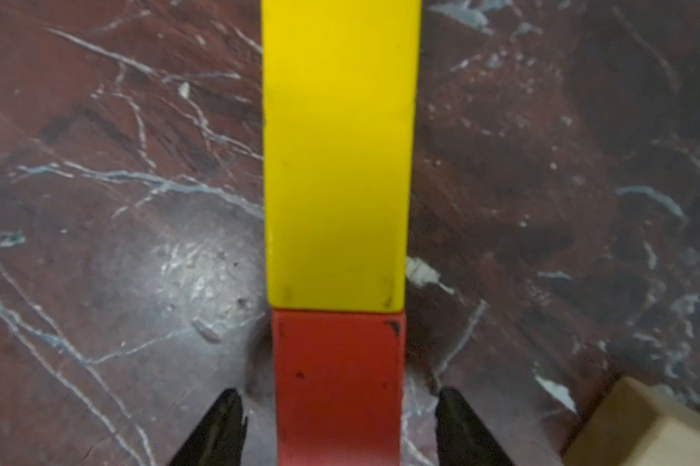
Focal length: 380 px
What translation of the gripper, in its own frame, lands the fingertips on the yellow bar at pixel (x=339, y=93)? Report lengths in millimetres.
left by 0 / up by 71 / forward by 11
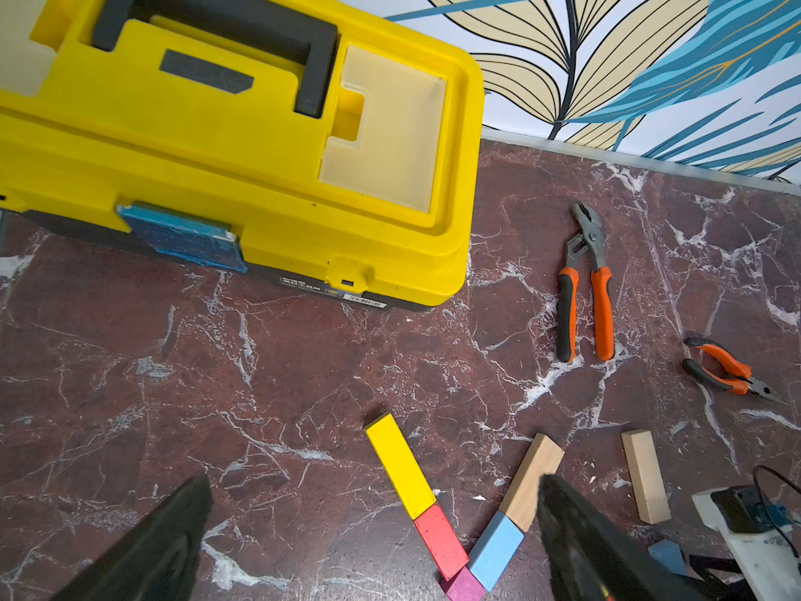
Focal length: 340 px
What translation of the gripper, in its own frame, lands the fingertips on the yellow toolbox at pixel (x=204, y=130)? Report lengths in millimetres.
left by 92 / up by 82 / forward by 140
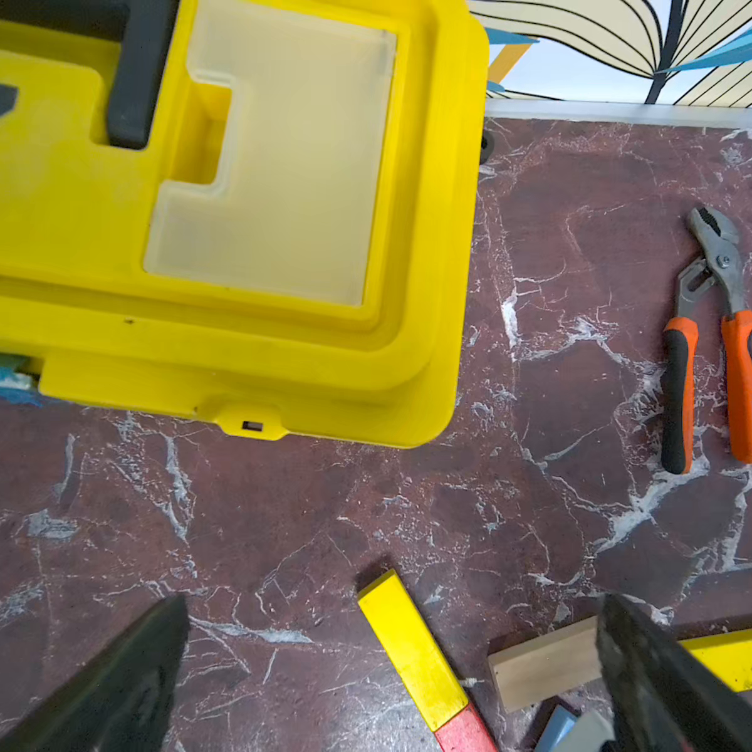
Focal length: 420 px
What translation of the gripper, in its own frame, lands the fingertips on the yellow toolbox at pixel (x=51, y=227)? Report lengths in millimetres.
left by 103 / up by 68 / forward by 71
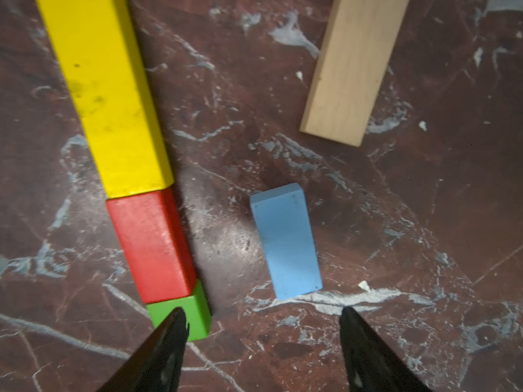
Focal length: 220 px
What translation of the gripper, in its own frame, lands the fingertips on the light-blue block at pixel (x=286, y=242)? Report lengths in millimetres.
right by 13 / up by 9 / forward by 36
